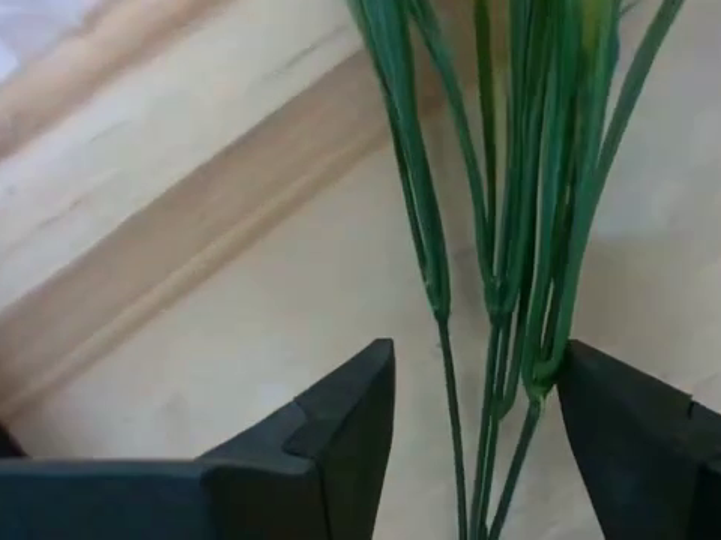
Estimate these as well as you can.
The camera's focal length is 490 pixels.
(1) What's the distance to the stem at (x=440, y=323) from the camera position? I need it in cm. Round it.
Solution: It's roughly 12 centimetres from the lens.
